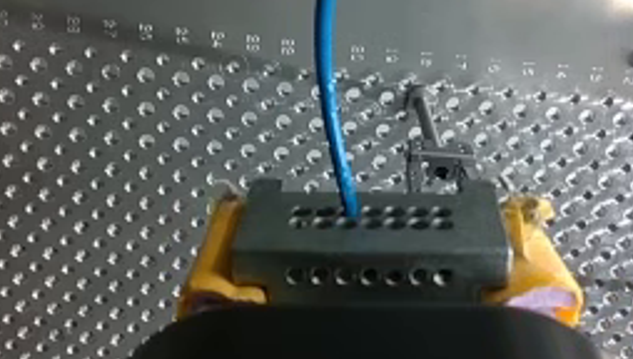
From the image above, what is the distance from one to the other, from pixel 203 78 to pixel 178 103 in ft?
0.071

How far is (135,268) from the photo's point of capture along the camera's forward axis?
48.7 cm

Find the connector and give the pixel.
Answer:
[367, 233]

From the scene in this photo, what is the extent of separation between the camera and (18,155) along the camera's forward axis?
462mm

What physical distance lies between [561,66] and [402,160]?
0.109 metres

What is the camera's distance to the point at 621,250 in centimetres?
46.6

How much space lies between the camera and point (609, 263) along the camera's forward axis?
1.541 feet

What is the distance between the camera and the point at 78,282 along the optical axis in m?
0.493

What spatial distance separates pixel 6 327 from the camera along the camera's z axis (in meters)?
0.507

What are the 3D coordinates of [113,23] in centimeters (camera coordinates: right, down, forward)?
(-11.4, -8.8, 43.0)

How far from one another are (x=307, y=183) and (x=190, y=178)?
0.234 ft

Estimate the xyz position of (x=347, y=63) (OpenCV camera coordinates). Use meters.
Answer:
(0.018, -0.067, 0.432)

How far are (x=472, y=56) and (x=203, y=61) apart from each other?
0.155 meters

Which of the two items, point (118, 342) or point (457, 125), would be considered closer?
point (457, 125)

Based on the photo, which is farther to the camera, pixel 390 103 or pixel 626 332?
pixel 626 332

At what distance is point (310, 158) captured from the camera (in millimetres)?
455

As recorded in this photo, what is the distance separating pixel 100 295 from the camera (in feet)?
1.624
